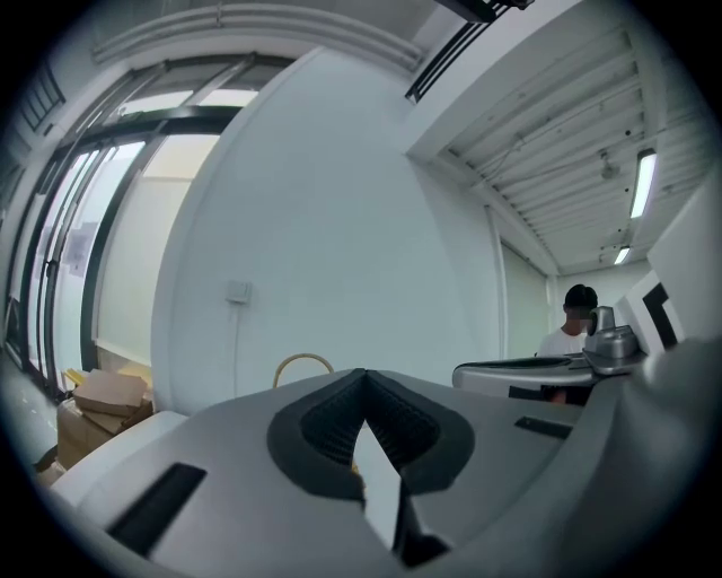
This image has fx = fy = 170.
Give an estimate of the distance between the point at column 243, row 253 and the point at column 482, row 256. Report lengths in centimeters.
About 171.6 centimeters.
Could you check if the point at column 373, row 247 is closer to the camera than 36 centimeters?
No
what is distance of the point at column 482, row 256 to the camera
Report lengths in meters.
Somewhere near 1.329 meters.
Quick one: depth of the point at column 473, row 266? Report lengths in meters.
Its depth is about 1.229 meters.
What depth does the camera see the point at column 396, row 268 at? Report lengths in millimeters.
The depth is 891 millimeters.
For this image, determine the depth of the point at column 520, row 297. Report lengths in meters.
It's roughly 2.080 meters from the lens.
